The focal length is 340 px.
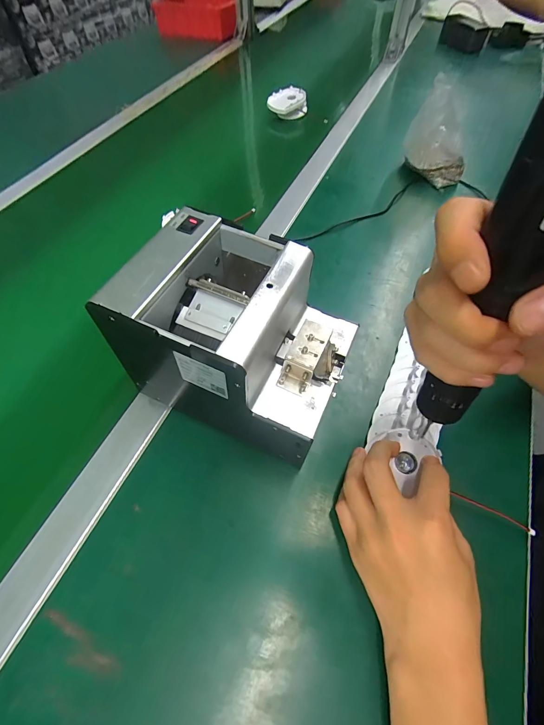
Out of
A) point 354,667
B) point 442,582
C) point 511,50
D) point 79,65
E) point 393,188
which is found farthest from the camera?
point 79,65

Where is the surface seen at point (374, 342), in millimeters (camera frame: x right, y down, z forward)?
(122, -24, 401)

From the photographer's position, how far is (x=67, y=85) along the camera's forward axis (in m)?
1.502

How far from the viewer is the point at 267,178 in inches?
53.48

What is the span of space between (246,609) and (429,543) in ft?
0.488

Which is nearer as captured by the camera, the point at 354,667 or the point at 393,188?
the point at 354,667

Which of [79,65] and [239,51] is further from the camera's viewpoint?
[79,65]

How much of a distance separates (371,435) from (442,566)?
12.7 centimetres

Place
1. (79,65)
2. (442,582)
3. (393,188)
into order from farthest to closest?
1. (79,65)
2. (393,188)
3. (442,582)

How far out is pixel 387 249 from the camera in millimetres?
486

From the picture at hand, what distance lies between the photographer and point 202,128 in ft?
4.278

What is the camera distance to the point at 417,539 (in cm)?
22.9

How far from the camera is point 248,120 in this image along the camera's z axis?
136.1 centimetres

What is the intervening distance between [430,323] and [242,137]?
1.562 metres

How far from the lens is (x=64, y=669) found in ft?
0.798

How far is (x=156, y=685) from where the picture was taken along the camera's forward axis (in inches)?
9.55

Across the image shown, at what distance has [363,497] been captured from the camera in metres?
0.262

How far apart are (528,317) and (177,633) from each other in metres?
0.310

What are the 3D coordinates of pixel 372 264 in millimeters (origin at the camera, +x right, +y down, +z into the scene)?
(140, -137, 472)

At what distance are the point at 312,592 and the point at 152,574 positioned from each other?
0.427 feet

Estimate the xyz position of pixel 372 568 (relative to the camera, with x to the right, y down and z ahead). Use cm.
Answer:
(7.3, 14.9, 24.4)

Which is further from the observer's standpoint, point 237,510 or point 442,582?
point 237,510

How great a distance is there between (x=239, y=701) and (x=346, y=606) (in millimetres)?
97
